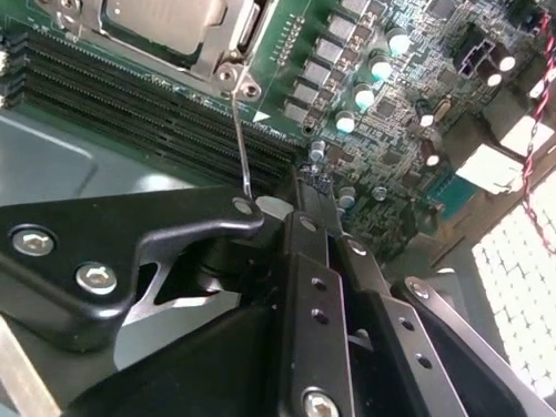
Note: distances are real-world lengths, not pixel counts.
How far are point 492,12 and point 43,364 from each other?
18.8cm

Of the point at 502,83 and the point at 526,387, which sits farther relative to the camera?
the point at 502,83

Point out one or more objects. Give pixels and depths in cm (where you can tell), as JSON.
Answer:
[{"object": "thin wire locking lever", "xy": [241, 139]}, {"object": "cpu cover", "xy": [241, 33], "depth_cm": 17.9}]

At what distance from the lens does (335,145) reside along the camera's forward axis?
0.704 feet

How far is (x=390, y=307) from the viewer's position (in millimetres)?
97

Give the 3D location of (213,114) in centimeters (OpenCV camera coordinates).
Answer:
(-3.1, -4.4, 20.9)

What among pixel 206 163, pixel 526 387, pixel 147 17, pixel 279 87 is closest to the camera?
pixel 526 387

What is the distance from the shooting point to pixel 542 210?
17.1cm

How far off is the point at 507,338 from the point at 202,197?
12.7 centimetres

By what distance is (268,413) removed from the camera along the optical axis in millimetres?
63

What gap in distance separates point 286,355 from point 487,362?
55mm

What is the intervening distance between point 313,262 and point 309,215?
29mm

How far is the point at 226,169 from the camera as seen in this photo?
227mm

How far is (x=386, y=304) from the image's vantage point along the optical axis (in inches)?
3.83

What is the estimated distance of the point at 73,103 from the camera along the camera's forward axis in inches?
8.28

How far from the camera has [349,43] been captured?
18.2cm

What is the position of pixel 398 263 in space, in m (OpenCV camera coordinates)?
(0.069, 0.032, 0.252)

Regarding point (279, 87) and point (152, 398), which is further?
point (279, 87)
